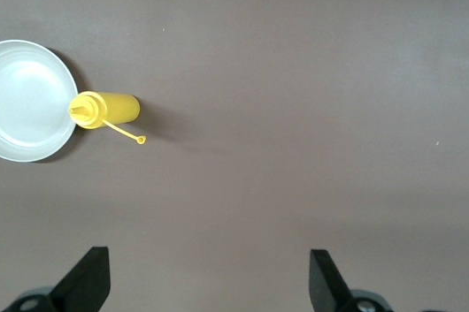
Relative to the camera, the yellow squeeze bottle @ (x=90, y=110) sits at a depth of 42.3 cm.
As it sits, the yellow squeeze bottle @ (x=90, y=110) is 15.3 cm tall.
